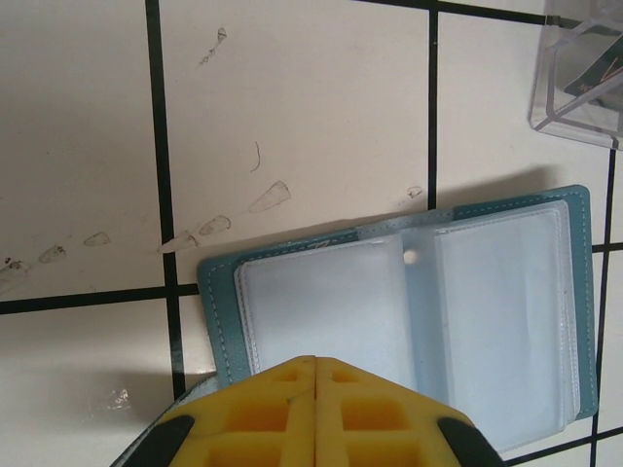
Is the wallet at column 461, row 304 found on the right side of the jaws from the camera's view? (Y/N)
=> Y
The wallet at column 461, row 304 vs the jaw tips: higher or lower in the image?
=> The wallet at column 461, row 304 is higher in the image.
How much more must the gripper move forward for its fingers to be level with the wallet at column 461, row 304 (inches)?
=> The wallet at column 461, row 304 is 2.2 in ahead.
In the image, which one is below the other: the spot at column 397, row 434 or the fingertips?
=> In the image, the spot at column 397, row 434 is below the fingertips.
